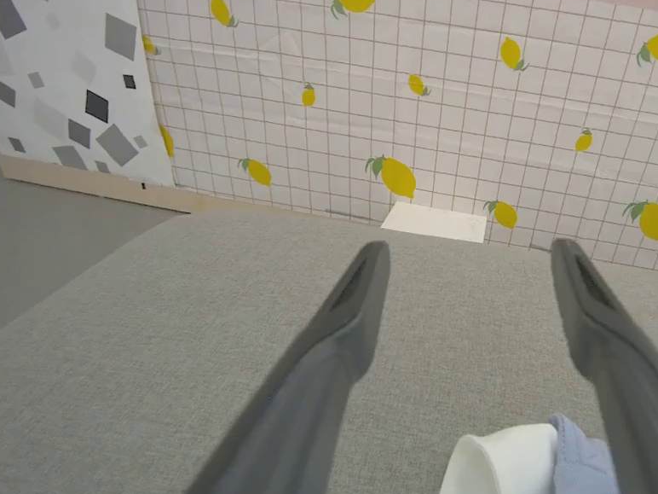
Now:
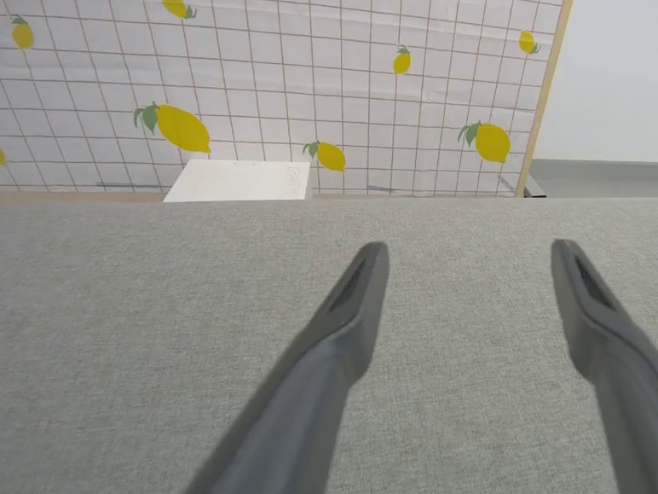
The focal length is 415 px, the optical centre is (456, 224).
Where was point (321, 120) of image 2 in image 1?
[504, 183]
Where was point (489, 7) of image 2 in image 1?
out of view
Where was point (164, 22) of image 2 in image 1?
[405, 97]
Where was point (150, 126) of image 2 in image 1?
[375, 172]
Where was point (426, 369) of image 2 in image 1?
hidden
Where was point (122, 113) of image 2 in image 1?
[358, 160]
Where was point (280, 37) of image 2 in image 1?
[487, 115]
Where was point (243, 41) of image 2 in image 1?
[459, 115]
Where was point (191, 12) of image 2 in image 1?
[427, 91]
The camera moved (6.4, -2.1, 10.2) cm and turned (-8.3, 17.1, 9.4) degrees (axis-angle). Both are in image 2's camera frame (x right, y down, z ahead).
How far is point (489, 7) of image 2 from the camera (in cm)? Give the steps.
Same point in image 1: out of view, so can't triangulate
Estimated depth ≈ 72.5 cm
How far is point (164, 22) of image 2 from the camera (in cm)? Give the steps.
Same point in image 1: (405, 97)
Lens distortion: too large to triangulate
Estimated depth ≈ 62.9 cm
